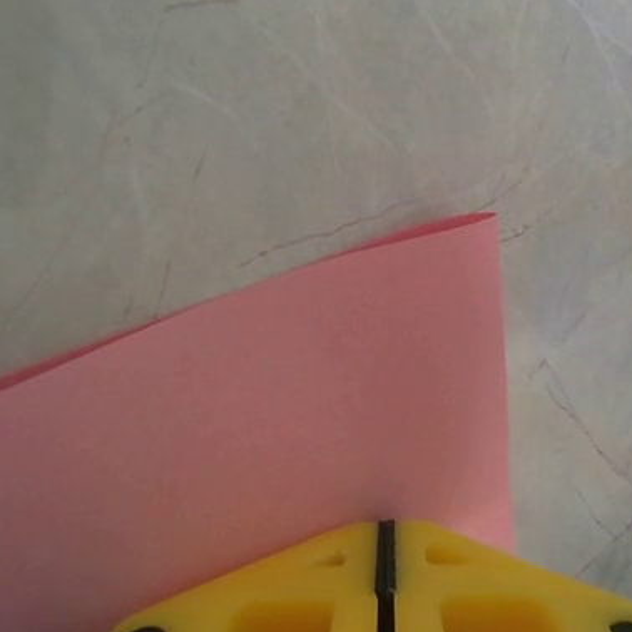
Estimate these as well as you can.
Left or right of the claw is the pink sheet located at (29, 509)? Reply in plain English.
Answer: Confirmed: left.
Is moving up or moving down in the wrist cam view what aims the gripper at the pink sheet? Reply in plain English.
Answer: In the picture, up.
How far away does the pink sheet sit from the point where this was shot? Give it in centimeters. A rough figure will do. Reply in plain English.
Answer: Approximately 6 cm.
